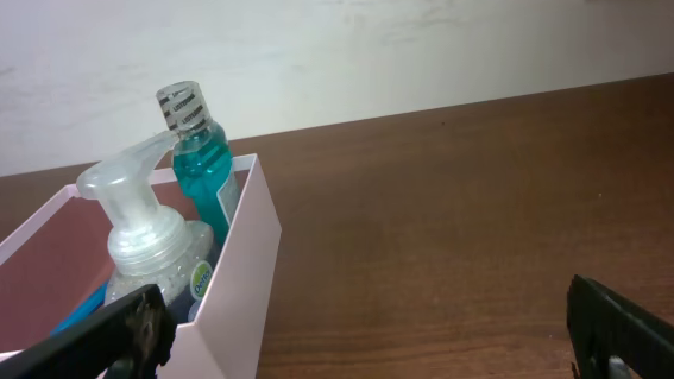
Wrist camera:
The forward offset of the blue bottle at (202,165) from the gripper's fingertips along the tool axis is 18.9 centimetres.
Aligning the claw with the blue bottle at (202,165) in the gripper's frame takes 11.2 centimetres left and 4.9 centimetres down.
